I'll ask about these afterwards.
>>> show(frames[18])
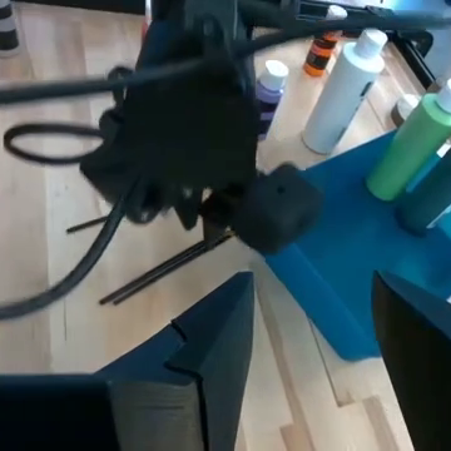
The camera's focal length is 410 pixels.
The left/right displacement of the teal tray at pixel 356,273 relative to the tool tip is 6.9 centimetres right.
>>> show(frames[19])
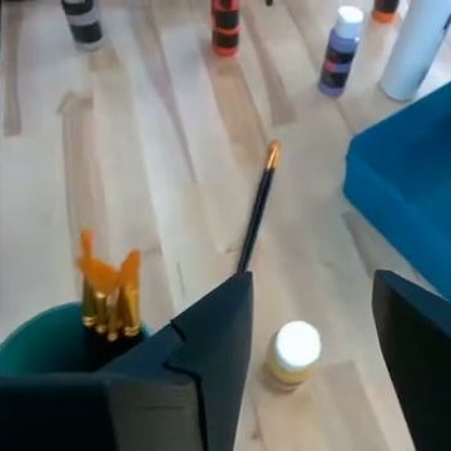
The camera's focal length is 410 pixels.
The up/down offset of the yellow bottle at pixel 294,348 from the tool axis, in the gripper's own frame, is 9.9 centimetres down.
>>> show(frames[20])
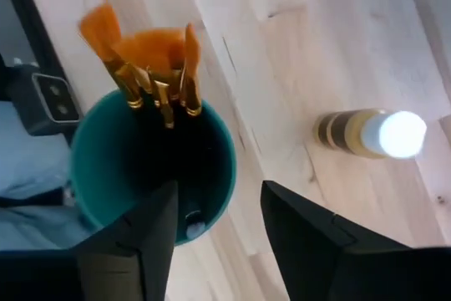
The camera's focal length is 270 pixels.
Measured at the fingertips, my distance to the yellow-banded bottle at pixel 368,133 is 11.0 centimetres.
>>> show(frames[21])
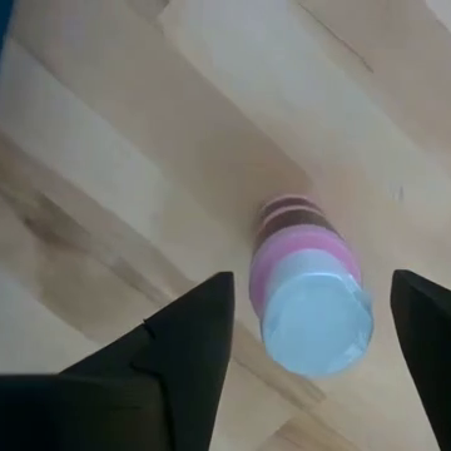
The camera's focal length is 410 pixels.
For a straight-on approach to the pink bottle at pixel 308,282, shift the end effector 0.5 centimetres left and 1.0 centimetres up.
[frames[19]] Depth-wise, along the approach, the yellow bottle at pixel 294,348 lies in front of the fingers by 10.3 centimetres.
